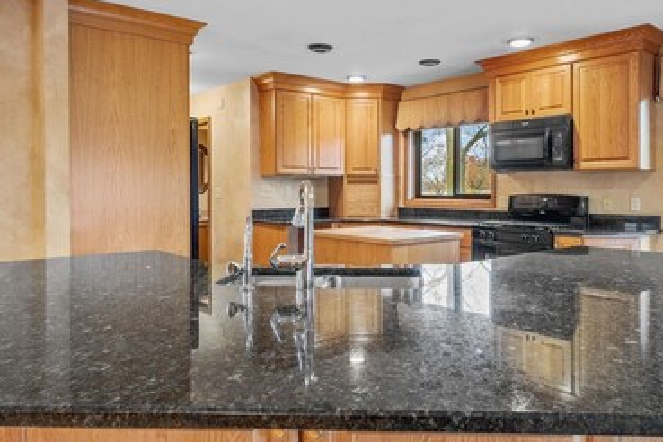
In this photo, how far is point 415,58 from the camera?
4625 millimetres

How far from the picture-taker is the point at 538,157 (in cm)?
424

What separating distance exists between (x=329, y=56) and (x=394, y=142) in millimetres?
1675

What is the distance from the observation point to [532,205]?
4.60 m

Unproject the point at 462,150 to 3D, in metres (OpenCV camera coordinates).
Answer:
(1.35, -0.73, 5.53)

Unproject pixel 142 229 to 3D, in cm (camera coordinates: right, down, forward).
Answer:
(-117, 4, 358)

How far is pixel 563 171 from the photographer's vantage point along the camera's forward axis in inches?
174

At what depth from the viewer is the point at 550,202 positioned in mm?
4469

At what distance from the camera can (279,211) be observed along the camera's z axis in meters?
5.75

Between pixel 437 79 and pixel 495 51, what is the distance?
1.16 m

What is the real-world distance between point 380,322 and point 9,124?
290 cm

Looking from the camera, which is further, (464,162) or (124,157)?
(464,162)

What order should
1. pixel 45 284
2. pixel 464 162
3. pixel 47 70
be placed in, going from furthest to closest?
pixel 464 162
pixel 47 70
pixel 45 284

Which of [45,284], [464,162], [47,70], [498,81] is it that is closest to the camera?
[45,284]

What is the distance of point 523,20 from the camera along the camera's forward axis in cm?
350

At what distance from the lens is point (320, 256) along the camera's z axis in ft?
13.6

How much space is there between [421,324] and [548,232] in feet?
10.3

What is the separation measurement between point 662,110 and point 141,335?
403 centimetres

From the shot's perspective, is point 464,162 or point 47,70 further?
point 464,162

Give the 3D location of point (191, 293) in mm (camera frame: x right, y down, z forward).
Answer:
(-353, 182, 1456)

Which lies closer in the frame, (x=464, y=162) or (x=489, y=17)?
(x=489, y=17)

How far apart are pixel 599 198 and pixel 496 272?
297 centimetres

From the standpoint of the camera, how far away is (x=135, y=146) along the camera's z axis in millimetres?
3509
